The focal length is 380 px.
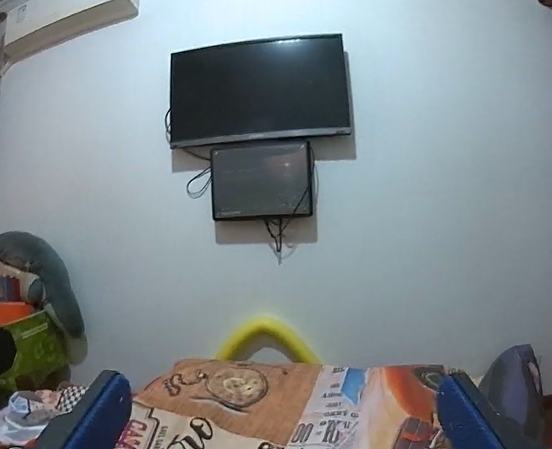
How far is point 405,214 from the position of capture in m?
1.47

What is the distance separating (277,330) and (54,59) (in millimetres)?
1794

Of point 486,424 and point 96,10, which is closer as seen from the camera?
point 486,424

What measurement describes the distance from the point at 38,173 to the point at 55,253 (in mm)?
451

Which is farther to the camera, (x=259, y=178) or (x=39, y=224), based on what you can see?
(x=39, y=224)

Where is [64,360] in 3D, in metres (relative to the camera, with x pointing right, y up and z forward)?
(-1.054, -0.638, 1.602)

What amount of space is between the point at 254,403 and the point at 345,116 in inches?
43.69

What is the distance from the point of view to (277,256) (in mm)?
1535

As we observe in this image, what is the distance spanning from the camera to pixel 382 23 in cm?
147.0

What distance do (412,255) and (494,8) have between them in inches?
50.25

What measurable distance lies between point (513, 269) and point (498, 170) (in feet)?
1.41

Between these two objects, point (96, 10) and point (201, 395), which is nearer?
point (201, 395)

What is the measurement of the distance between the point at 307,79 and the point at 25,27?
155.9 centimetres

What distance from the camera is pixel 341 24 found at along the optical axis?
4.895 feet

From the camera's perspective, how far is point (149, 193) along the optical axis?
159.8 centimetres

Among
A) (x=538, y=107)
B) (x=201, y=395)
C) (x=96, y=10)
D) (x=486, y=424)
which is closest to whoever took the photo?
(x=486, y=424)

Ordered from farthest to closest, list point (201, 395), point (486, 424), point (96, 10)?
point (96, 10) → point (201, 395) → point (486, 424)

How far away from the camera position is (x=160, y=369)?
1595mm

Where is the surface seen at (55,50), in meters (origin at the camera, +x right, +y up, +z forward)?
(-1.176, 0.976, 1.670)

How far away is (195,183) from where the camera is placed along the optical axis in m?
1.57

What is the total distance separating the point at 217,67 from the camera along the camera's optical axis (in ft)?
4.88

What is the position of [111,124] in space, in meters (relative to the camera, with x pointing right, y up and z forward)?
(-0.756, 0.479, 1.621)

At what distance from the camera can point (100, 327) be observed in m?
1.63
